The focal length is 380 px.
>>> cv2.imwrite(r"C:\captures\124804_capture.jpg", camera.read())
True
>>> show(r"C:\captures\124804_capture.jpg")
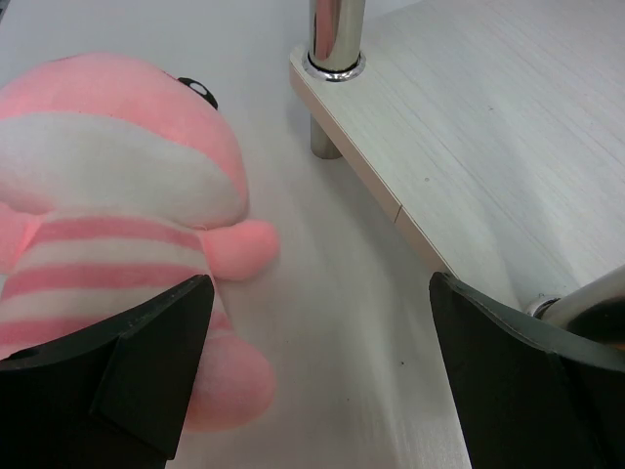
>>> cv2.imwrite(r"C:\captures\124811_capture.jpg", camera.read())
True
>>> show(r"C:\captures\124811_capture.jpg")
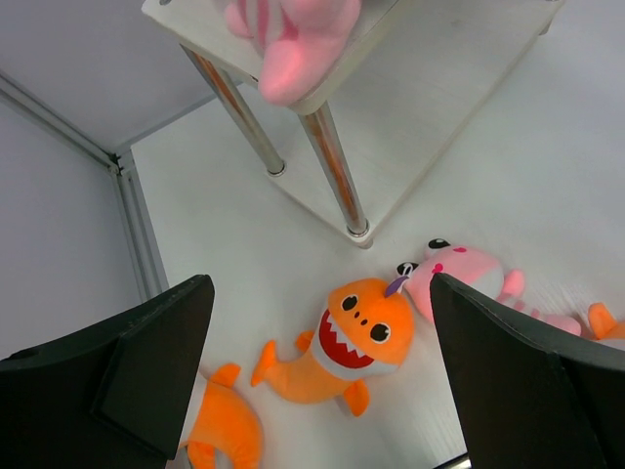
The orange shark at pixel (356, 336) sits 0.304 m from the gripper's fingertips.
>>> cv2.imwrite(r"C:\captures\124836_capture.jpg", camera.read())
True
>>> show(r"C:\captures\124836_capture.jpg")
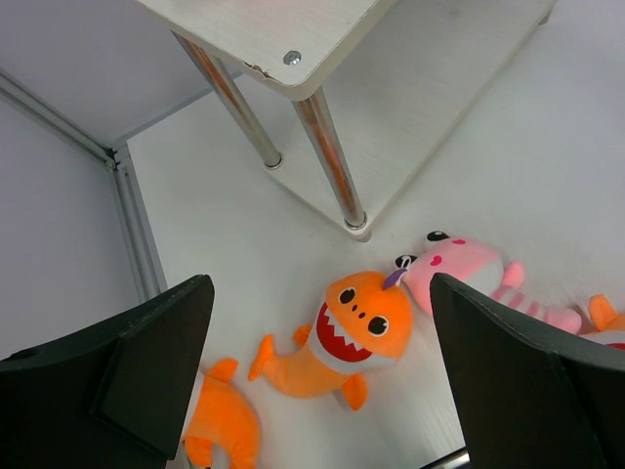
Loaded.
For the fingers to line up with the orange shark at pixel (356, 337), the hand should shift 0.042 m to the right.
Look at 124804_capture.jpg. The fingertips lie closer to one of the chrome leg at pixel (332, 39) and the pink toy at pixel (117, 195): the pink toy.
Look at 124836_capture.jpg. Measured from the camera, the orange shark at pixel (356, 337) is 0.427 m away.
